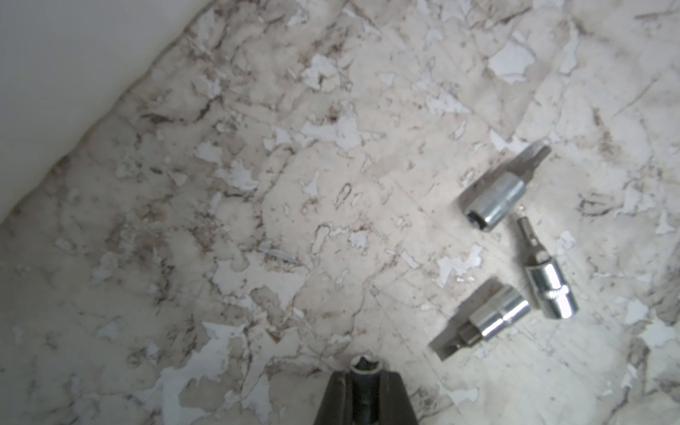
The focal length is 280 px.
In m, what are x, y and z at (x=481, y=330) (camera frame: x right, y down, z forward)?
(0.047, 0.037, 0.087)

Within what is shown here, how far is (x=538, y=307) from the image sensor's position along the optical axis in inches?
3.65

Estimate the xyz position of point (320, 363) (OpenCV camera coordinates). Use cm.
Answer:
(-0.6, 4.9, 9.5)

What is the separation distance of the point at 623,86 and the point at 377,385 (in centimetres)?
12.9

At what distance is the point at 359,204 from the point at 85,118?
89mm

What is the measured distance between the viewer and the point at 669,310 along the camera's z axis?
9.1 centimetres

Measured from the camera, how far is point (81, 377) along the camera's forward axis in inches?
3.82

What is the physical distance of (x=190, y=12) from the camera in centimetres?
9.5

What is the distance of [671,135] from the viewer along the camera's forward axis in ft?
0.302

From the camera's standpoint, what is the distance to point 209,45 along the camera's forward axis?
0.097 m

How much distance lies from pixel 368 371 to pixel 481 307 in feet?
0.140

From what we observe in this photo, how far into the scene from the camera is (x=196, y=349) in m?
0.096

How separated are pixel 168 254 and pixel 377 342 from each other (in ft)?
0.248

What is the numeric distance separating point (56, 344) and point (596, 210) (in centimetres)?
19.0

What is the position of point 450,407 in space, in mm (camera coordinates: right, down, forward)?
(40, 65, 93)

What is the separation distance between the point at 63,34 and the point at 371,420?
14.8 cm

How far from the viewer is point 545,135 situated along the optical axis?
9.3cm

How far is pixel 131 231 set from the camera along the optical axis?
9.7 centimetres
